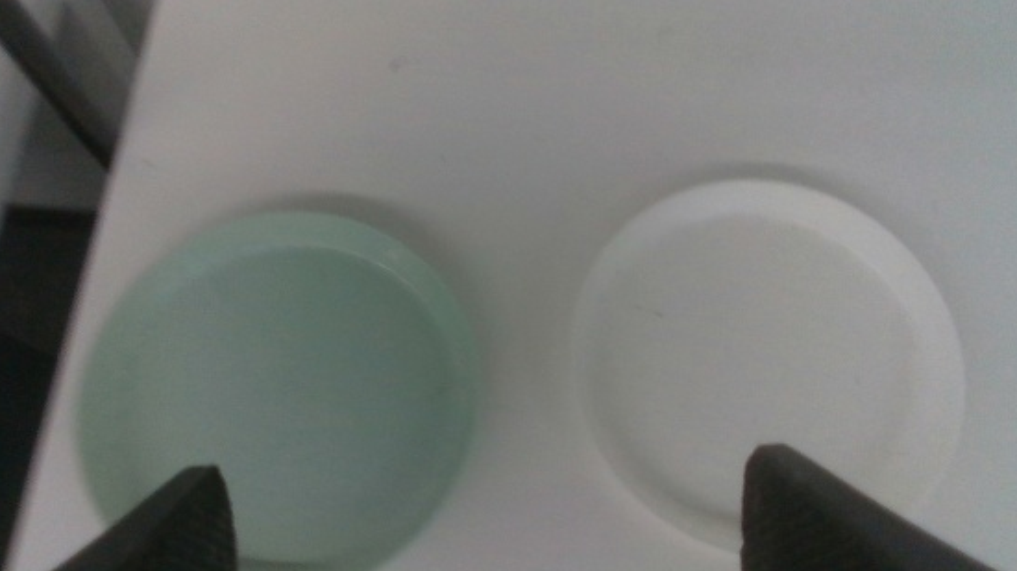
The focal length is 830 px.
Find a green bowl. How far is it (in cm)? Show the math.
Position in the image: (280, 368)
Endpoints: (120, 303), (442, 492)
Span in the image = sqrt((442 - 120)^2 + (492 - 303)^2) = 373 px
True span: about 18.1 cm
Depth = focal length * true span / span in the image = 830 * 18.1 / 373 = 40.3 cm
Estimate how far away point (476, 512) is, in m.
0.388
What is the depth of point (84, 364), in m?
0.395
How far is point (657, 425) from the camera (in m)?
0.400
